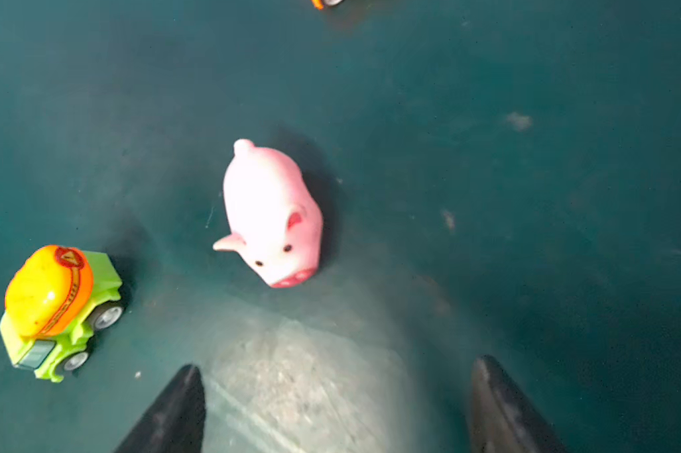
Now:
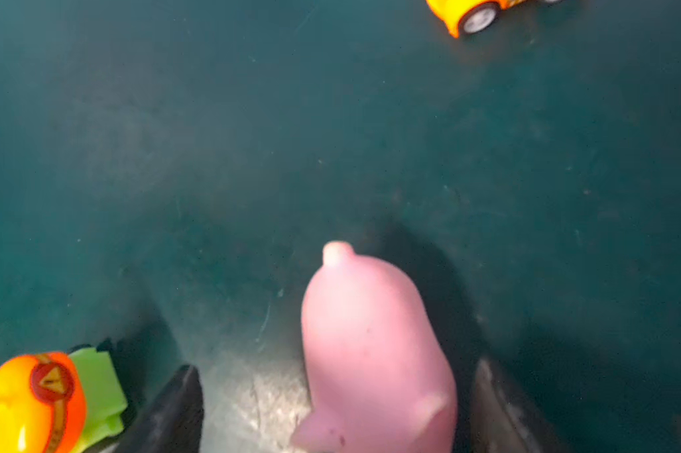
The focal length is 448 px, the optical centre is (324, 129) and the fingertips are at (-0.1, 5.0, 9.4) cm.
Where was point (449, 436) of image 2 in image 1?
[315, 239]
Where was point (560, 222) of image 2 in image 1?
[385, 114]
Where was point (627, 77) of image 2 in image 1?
[423, 19]
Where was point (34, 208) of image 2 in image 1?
[43, 176]
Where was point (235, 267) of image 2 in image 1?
[190, 184]
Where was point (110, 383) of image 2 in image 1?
[109, 269]
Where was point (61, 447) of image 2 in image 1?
[78, 298]
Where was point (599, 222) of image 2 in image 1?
[406, 109]
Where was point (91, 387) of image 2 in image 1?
[96, 267]
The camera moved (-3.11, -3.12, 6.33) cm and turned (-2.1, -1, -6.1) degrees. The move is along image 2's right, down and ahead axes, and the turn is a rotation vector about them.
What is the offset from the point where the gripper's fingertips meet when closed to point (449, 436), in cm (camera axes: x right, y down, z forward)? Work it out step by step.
In image 1: (315, 239)
Lens distortion: small
Corrected for the turn = (315, 239) rotated by (2.1, 1, 6.1) degrees = (312, 221)
Disparity in y = 221 - 436 = -215 px
Pixels from centre = 221 - 129 = 92 px
Depth = (focal length × move down - pixels from centre × move ahead) / disparity = (448 × (-3.12) - 92 × 6.33) / (-215) = (-1397.76 - 582.36) / (-215) = -1980.12 / (-215) = 9.2 cm
Right of the camera ≈ 2.6 cm
Down from the camera ≈ 5.9 cm
From the fingertips = (right, down, depth) - fingertips = (2.6, 5.9, 9.2) - (-0.1, 5.0, 9.4) = (2.7, 0.9, -0.2) cm
Between the fingers? maybe
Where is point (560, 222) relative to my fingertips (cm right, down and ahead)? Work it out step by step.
In image 1: (385, 114)
Lens distortion: small
Corrected for the turn = (385, 114) rotated by (2.1, 1, 6.1) degrees = (395, 105)
Disparity in x = 395 - 560 = -165 px
Pixels from centre = 395 - 324 = 71 px
Depth = (focal length × move right - pixels from centre × move ahead) / disparity = (448 × (-3.11) - 71 × 6.33) / (-165) = (-1393.28 - 449.43) / (-165) = -1842.71 / (-165) = 11.2 cm
Right of the camera = (x - centre x) × depth / focal length = (560 - 324) × 11.2 / 448 = 5.9 cm
Down from the camera = (y - centre y) × depth / focal length = (222 - 129) × 11.2 / 448 = 2.3 cm
From the fingertips = (right, down, depth) - fingertips = (5.9, 2.3, 11.2) - (-0.1, 5.0, 9.4) = (6.0, -2.7, 1.8) cm
Between the fingers? no
